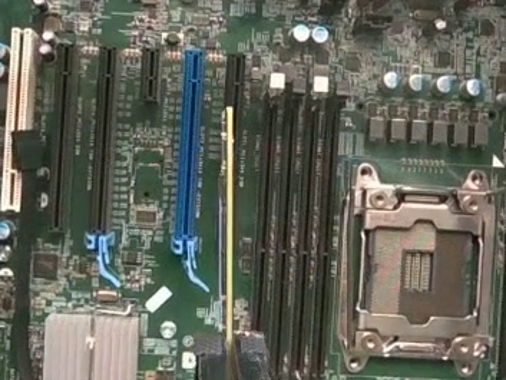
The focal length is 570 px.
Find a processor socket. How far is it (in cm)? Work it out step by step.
Position in the image: (417, 277)
Opposite edges: (415, 358), (419, 188)
Span in the image = sqrt((419 - 415)^2 + (358 - 188)^2) = 170 px
Physical span ≈ 8.3 cm
Depth = focal length * physical span / span in the image = 570 * 8.3 / 170 = 27.8 cm
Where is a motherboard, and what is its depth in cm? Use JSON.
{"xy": [376, 111], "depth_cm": 27.9}
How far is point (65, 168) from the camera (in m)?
0.271
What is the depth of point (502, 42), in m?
0.282
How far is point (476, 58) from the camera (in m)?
0.281
